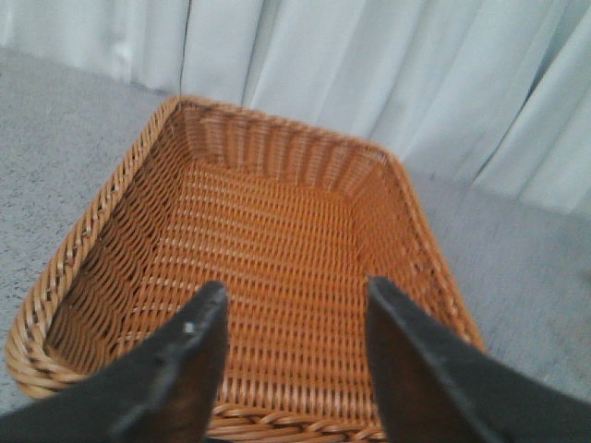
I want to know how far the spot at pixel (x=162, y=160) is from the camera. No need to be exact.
The spot at pixel (x=162, y=160) sits about 15 in away.
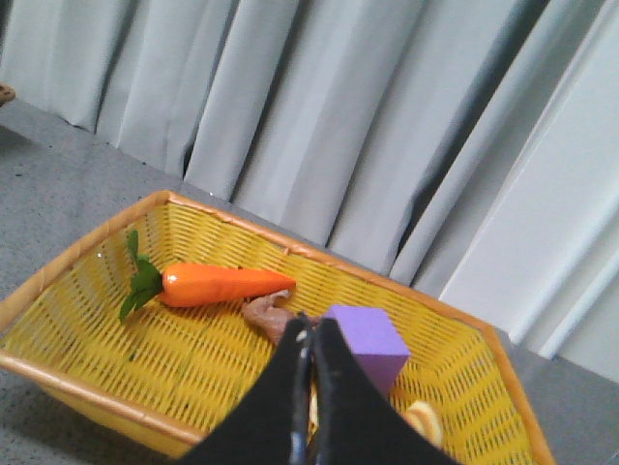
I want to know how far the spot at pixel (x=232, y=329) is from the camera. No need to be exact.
The spot at pixel (x=232, y=329) sits about 18 in away.
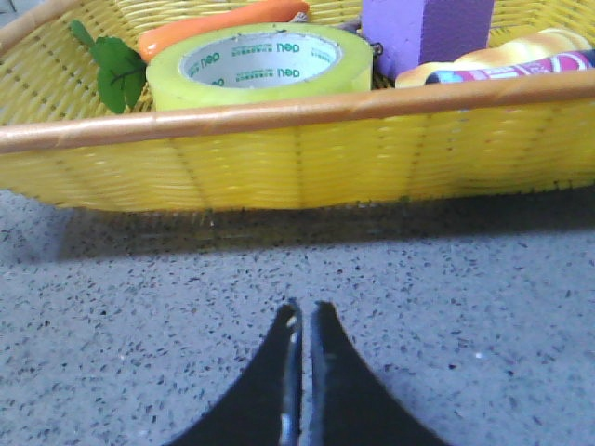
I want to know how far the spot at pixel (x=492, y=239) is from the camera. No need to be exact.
The spot at pixel (x=492, y=239) sits about 8 in away.
